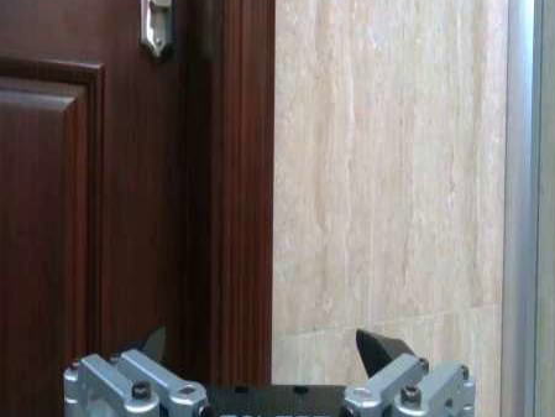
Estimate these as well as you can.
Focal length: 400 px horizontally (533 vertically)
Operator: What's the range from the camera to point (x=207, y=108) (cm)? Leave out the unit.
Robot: 50.3
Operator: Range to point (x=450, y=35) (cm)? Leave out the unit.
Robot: 68.8
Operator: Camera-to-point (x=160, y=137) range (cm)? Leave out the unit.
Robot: 55.4
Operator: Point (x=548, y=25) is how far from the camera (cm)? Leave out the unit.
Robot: 73.9
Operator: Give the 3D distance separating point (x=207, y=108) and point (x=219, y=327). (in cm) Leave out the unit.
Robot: 20.5
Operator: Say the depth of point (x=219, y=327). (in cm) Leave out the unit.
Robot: 49.0
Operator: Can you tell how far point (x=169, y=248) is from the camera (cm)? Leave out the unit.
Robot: 55.2
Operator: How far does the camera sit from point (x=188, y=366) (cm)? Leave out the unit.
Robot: 52.4
